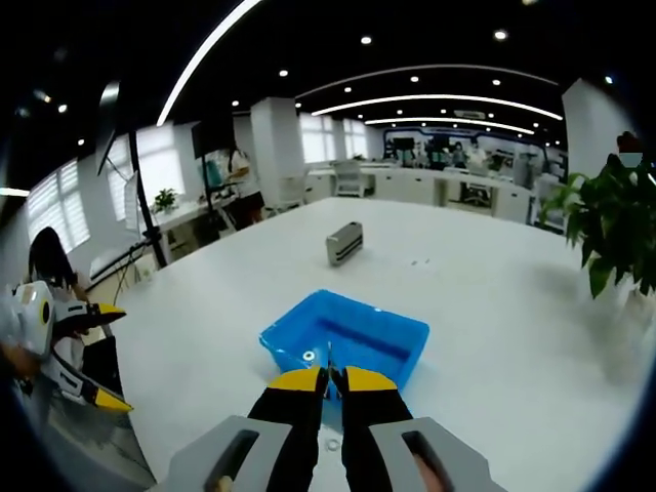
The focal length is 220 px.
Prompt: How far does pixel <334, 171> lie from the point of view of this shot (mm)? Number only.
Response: 3018

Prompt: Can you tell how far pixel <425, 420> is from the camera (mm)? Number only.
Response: 52

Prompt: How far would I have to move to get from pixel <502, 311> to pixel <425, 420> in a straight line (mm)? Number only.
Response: 351

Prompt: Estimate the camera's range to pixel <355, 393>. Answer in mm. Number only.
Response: 76

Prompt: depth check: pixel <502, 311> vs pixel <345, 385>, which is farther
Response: pixel <502, 311>

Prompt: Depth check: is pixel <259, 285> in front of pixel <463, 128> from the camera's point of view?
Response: Yes

